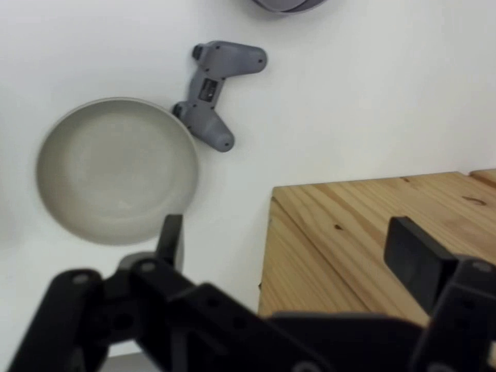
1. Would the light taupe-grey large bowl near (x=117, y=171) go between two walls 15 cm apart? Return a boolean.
False
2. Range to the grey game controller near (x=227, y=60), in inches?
19.5 in
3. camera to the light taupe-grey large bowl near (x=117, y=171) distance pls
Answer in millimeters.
547 mm
